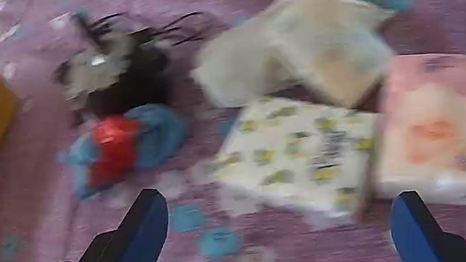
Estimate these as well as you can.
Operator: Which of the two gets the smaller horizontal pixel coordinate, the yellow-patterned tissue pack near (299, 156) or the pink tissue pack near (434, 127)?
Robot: the yellow-patterned tissue pack
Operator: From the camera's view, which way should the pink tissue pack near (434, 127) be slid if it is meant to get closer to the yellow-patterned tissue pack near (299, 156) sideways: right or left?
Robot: left
